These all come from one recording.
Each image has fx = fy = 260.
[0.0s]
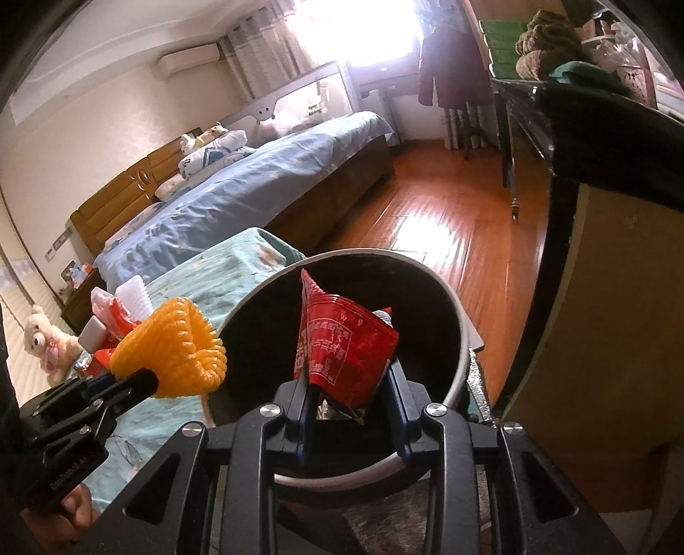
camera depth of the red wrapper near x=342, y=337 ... 9.8cm.
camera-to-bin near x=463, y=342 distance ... 13.9cm.
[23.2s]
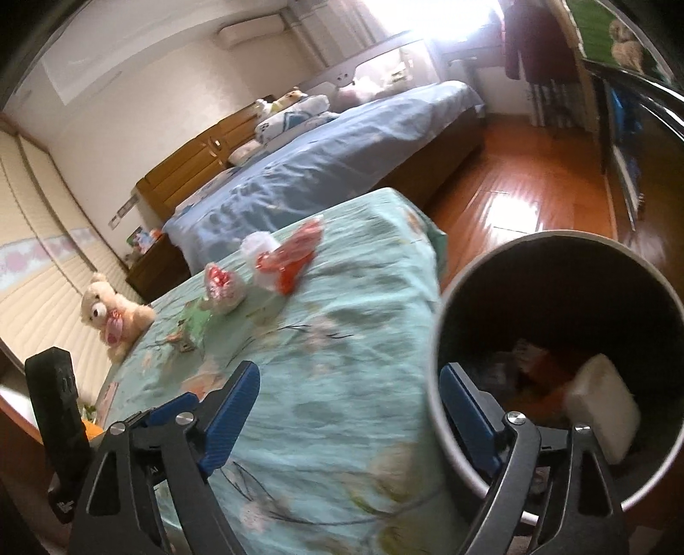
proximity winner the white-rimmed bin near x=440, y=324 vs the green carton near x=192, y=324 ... The white-rimmed bin.
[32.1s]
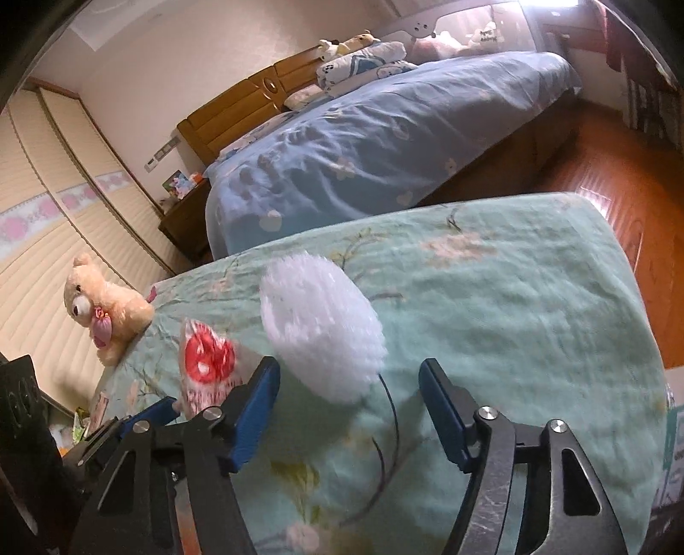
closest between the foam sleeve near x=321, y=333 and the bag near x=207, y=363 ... The foam sleeve.
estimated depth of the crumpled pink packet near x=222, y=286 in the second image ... 33.0cm.
